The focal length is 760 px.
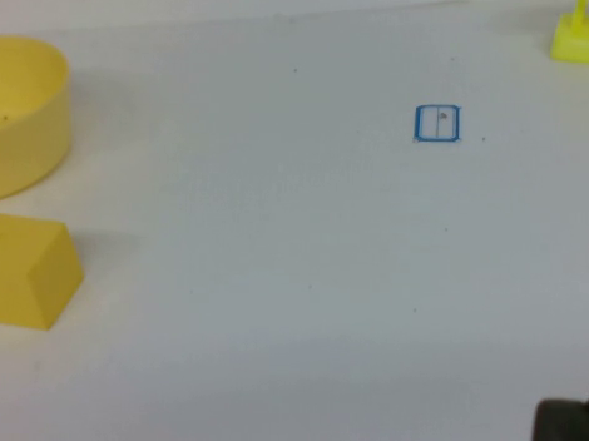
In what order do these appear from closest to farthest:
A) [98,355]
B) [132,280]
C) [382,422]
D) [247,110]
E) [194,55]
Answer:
1. [382,422]
2. [98,355]
3. [132,280]
4. [247,110]
5. [194,55]

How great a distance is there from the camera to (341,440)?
0.999 ft

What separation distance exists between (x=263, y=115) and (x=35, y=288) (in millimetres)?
206

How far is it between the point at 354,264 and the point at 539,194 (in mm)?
115

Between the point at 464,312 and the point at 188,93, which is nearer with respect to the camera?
the point at 464,312

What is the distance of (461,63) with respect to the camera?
0.53m

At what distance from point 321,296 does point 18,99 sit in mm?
263

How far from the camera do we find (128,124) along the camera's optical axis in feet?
1.63

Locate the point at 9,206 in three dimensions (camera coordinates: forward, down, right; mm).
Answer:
(438, -8, -164)

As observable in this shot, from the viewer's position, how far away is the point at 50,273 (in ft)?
1.16

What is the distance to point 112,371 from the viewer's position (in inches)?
13.32

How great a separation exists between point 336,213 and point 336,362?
105mm

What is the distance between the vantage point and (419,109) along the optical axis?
1.611 ft

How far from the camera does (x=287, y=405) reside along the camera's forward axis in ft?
1.05

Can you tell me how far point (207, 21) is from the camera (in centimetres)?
60.8

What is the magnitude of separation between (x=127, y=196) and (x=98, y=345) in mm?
113

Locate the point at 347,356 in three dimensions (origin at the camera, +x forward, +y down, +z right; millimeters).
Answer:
(337, 61, 24)

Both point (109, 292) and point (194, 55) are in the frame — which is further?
point (194, 55)

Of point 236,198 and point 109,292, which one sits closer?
point 109,292

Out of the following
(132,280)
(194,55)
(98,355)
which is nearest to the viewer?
(98,355)

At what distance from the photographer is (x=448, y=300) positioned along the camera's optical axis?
360 millimetres

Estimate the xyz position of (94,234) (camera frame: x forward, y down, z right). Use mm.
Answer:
(413, 8, -109)

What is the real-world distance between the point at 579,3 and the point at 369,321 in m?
0.29
